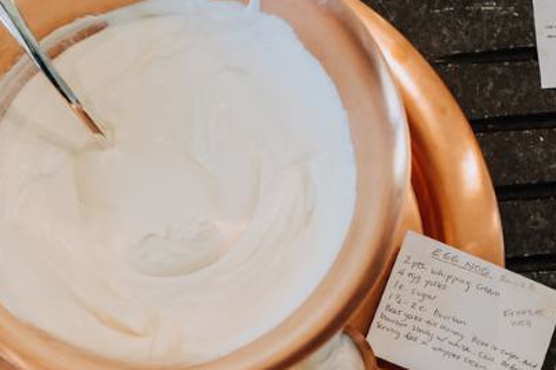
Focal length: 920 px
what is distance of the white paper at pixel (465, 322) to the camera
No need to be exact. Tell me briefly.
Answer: The white paper at pixel (465, 322) has a depth from the camera of 70 cm.
